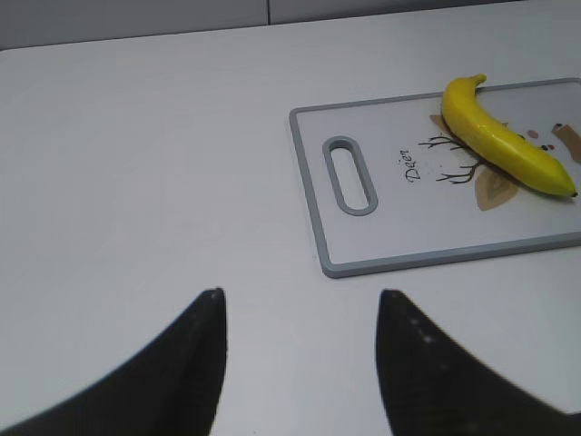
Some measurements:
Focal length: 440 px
[request] Camera view: the cutting board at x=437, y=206 left or right of the gripper?
[reply] Right.
[request] Camera view: the banana left or right of the gripper?
[reply] Right.
[request] if the hand moves 500 mm straight ahead, does it still fall short of the cutting board
Reply YES or NO.
[reply] NO.
